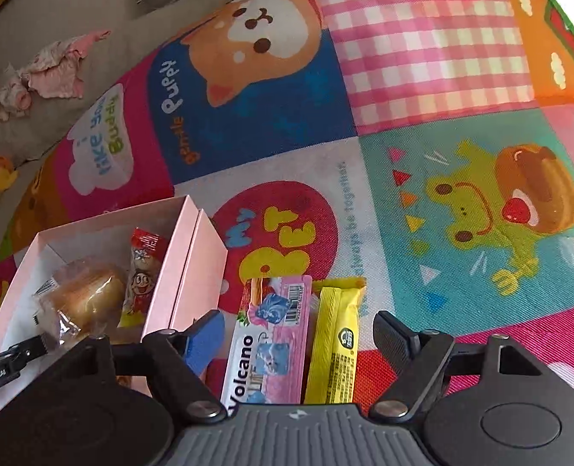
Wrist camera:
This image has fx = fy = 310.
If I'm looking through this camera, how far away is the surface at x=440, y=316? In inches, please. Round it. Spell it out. seven inches
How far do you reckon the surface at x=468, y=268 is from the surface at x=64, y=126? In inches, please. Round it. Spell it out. fifty-three inches
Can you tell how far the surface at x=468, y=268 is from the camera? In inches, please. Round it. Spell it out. seven inches
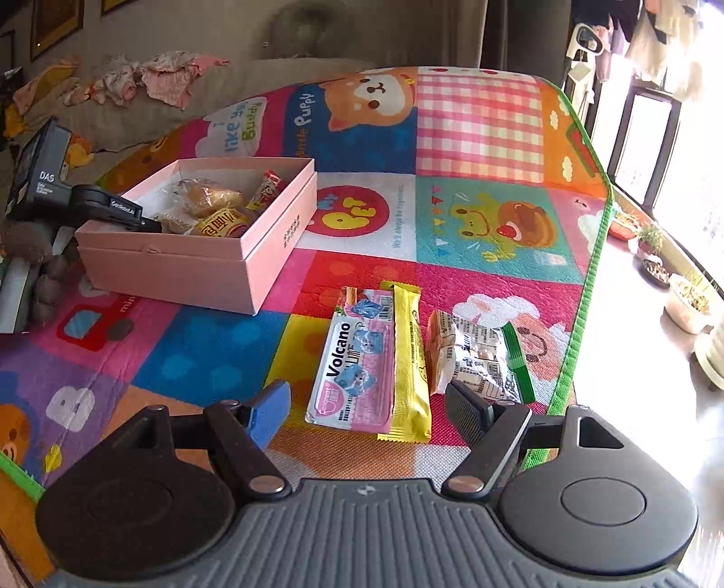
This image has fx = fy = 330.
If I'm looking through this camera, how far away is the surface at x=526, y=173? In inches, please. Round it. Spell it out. seventeen inches
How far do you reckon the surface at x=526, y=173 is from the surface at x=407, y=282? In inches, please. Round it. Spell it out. twelve inches
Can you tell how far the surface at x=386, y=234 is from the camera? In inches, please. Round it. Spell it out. fifteen inches
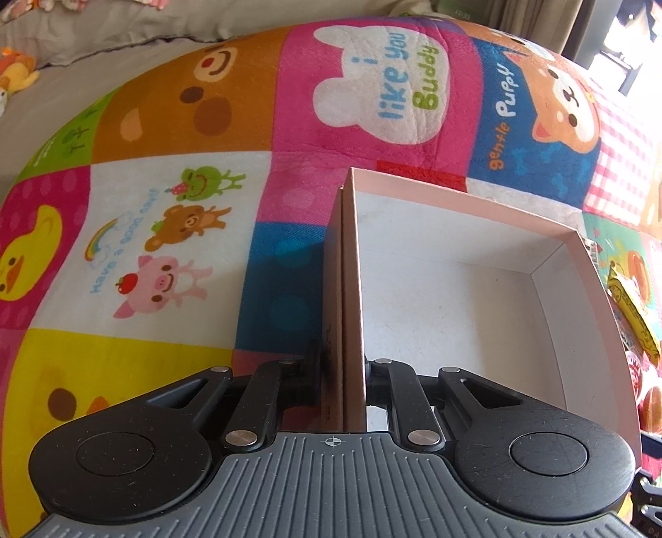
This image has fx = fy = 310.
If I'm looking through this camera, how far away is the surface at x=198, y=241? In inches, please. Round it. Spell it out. eight inches
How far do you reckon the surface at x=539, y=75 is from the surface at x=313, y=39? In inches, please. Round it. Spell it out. ten inches
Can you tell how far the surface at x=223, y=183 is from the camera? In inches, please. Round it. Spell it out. ten inches
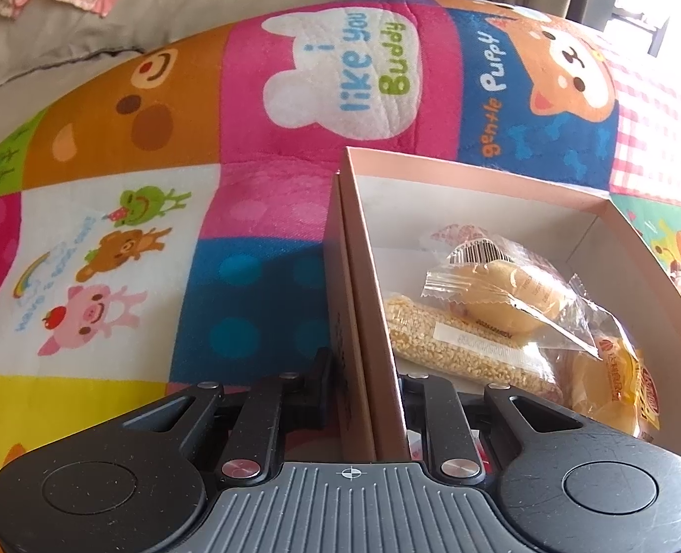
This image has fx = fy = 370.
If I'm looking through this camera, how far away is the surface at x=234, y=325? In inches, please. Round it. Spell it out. seven inches
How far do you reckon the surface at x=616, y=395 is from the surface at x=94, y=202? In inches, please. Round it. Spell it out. fifteen inches
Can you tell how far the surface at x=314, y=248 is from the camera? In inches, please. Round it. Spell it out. eight inches
